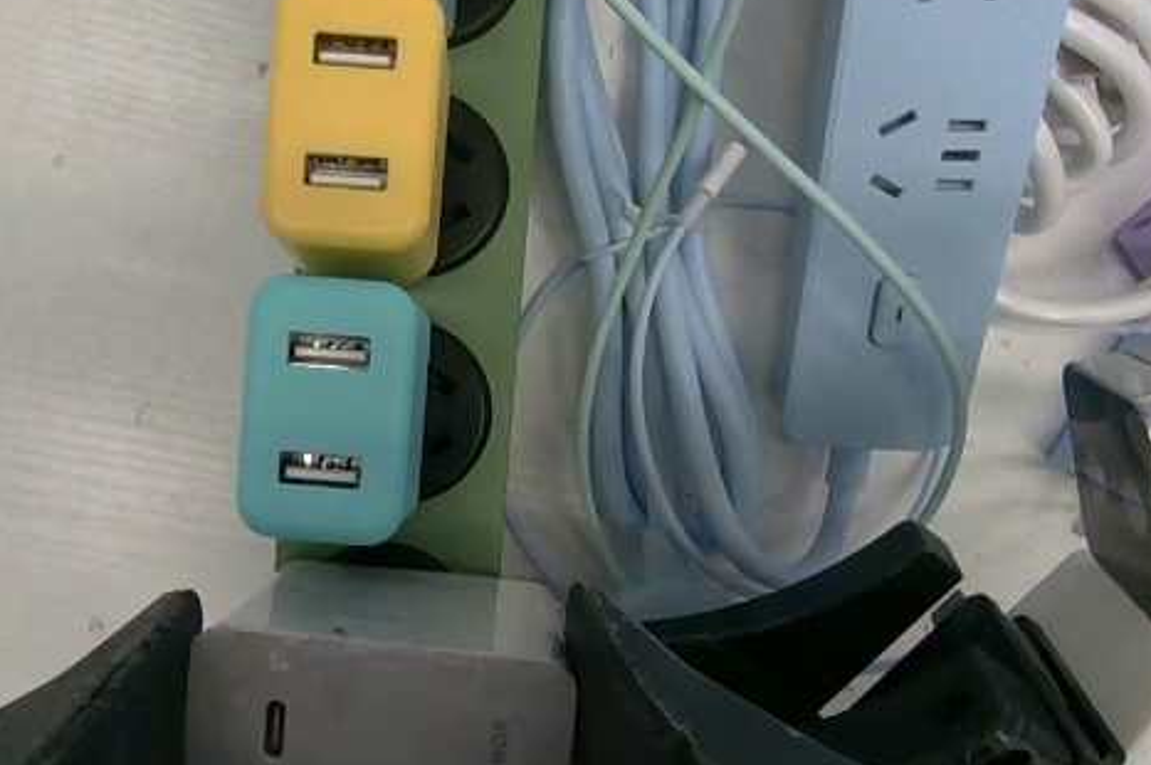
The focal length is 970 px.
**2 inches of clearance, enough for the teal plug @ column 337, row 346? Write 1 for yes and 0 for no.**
1

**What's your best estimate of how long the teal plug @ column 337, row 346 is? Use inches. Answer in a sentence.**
Based on the photo, the length of the teal plug @ column 337, row 346 is estimated at 1.5 inches.

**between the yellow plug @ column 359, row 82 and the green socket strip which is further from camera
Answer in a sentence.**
Comparing the yellow plug @ column 359, row 82 with the green socket strip, the object at greater depth is the green socket strip.

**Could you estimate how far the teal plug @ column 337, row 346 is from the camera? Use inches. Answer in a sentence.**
From the lens, the teal plug @ column 337, row 346 is about 5.6 inches away.

